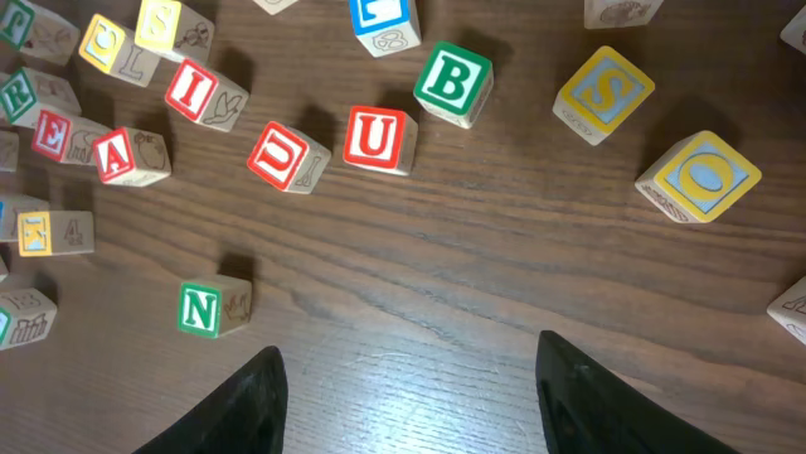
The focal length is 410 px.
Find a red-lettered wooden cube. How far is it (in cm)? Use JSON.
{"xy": [290, 159], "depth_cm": 22.4}
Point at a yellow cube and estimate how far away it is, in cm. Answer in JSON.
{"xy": [608, 87], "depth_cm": 18.1}
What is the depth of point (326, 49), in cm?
25.0
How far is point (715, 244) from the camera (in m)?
0.196
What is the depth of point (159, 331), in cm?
28.8
